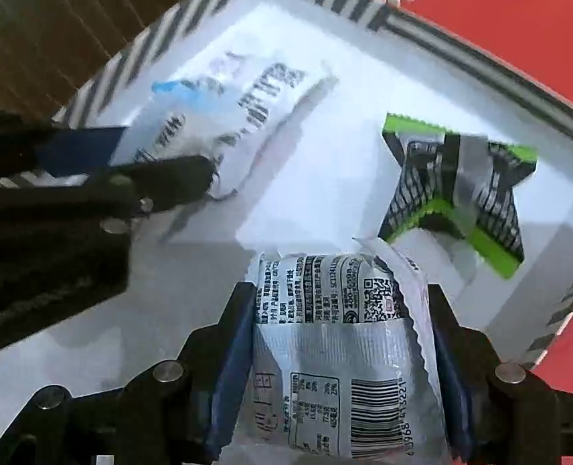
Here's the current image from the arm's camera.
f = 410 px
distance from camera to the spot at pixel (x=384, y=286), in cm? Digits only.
9.5
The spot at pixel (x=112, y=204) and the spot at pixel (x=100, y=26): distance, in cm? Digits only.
29.7
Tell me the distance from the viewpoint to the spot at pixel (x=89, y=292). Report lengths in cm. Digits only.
9.0
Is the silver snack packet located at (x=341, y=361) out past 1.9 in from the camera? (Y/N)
Y
